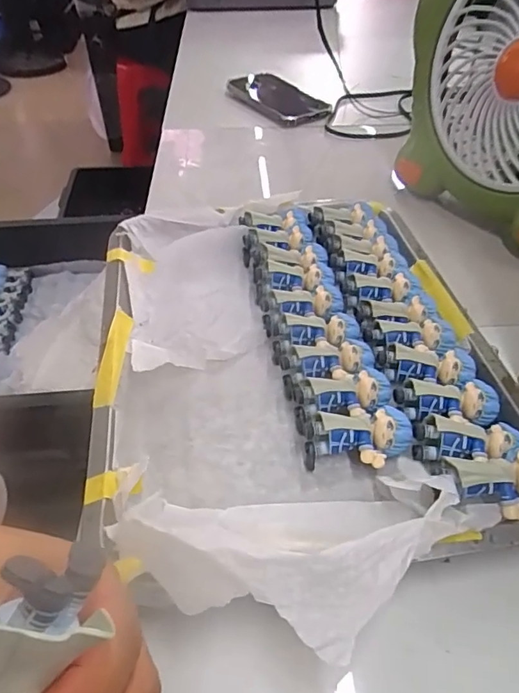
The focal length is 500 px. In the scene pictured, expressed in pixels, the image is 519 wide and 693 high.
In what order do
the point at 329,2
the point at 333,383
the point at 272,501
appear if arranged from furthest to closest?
the point at 329,2, the point at 333,383, the point at 272,501

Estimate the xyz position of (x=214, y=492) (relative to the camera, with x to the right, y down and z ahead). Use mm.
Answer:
(-26, 83, 282)

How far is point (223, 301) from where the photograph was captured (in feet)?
1.336

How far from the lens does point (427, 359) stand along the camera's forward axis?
12.59 inches

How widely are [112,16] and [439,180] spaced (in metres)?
1.848

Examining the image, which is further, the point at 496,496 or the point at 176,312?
the point at 176,312

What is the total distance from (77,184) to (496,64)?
1.315 m

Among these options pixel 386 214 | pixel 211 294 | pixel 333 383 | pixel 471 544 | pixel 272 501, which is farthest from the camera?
pixel 386 214

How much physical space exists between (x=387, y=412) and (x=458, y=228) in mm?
282

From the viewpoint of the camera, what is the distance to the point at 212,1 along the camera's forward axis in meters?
1.099

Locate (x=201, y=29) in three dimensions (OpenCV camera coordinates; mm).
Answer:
(-129, -699, 1149)

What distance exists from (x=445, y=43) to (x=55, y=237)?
2.175ft

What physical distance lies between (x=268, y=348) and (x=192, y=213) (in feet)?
0.533

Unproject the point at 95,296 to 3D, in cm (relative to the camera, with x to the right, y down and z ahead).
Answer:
(-25.3, -7.5, 78.2)

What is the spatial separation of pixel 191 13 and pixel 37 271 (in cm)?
69.5

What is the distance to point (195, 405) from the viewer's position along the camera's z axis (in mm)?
327

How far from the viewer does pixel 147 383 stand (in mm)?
336

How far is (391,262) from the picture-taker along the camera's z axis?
40.2 cm

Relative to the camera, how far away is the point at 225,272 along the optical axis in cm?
43.7

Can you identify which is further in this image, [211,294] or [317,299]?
[211,294]

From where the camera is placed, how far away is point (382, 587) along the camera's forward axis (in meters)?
0.201

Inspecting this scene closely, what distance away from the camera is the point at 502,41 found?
1.330 feet

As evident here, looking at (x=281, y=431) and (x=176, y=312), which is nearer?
(x=281, y=431)
